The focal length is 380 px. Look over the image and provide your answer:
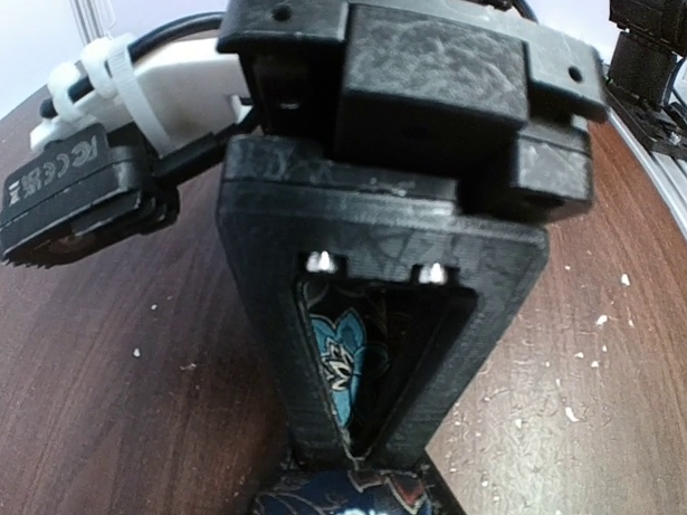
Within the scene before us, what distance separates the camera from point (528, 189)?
52mm

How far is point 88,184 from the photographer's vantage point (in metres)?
0.074

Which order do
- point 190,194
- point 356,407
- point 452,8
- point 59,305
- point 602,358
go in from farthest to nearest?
point 190,194 > point 59,305 > point 602,358 > point 356,407 > point 452,8

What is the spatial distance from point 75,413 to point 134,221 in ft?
0.275

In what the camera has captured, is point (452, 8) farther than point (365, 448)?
No

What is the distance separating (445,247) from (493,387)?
0.080 metres

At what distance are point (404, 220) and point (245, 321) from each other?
0.313 ft

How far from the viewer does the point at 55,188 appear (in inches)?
2.77

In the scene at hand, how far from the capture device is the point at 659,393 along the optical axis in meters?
0.107

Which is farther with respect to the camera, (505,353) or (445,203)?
(505,353)

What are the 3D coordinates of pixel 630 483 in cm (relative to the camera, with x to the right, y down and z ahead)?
(9.9, 7.7, 8.7)

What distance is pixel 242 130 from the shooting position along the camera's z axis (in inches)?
3.79

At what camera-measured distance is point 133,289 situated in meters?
0.148

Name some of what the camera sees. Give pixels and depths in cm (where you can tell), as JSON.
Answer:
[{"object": "floral fabric", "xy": [339, 349], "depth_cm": 10.9}, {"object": "tie", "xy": [344, 507]}]

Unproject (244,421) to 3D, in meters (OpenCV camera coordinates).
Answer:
(-0.033, 0.053, 0.112)

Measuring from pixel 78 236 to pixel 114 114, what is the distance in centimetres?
3.5

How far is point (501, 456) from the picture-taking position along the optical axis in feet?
0.331

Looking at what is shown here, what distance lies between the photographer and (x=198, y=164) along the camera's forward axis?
0.324 ft
